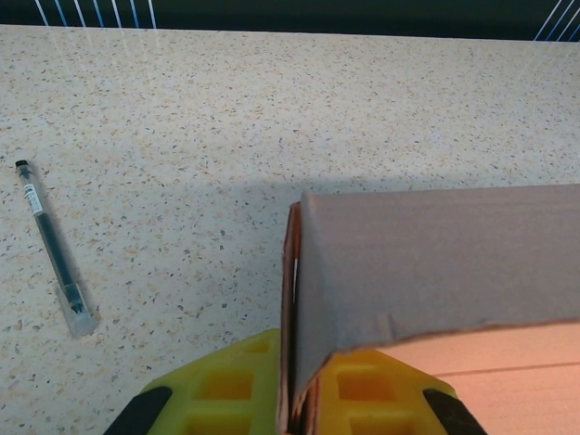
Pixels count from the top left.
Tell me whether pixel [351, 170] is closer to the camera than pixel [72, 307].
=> no
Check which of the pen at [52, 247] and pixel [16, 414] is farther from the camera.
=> the pen at [52, 247]
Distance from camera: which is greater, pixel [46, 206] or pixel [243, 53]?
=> pixel [243, 53]
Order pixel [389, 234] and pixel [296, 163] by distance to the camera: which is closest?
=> pixel [389, 234]
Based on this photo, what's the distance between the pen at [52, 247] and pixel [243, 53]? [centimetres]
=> about 26.6cm
